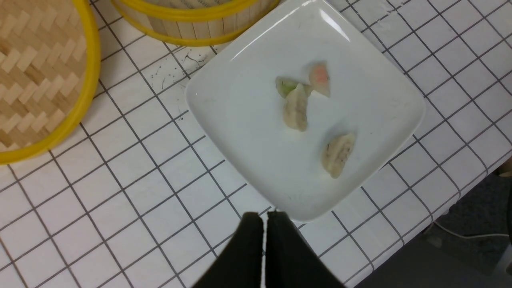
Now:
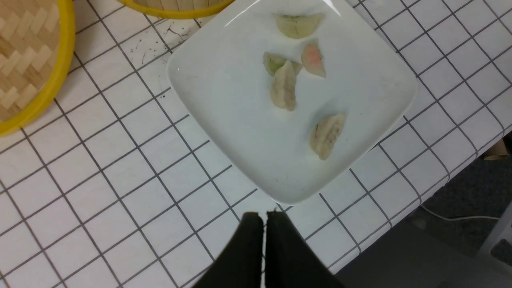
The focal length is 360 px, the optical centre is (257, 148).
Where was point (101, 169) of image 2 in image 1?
[123, 188]
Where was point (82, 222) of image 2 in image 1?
[104, 239]
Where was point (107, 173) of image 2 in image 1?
[128, 192]
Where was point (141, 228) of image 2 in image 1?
[160, 245]
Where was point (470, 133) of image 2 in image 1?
[479, 151]
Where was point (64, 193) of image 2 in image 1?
[87, 211]
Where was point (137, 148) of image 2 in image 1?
[156, 168]
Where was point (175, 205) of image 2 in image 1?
[192, 223]
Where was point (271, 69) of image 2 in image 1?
[283, 92]
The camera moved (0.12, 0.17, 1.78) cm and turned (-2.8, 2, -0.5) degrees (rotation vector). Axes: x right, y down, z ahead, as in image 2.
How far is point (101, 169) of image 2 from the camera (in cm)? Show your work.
Same point in image 1: (123, 188)
Lens distortion: small
Without the rotation = (123, 188) rotated by (2.8, -2, 0.5) degrees = (109, 169)
Shift in x = 109 − 101 = 8 px, too small to triangulate
Estimated depth ≈ 40.8 cm
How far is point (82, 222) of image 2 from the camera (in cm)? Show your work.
Same point in image 1: (104, 239)
Lens distortion: small
Without the rotation = (104, 239) rotated by (2.8, -2, 0.5) degrees = (90, 220)
Shift in x = 90 − 82 = 8 px, too small to triangulate
Estimated depth ≈ 39.7 cm
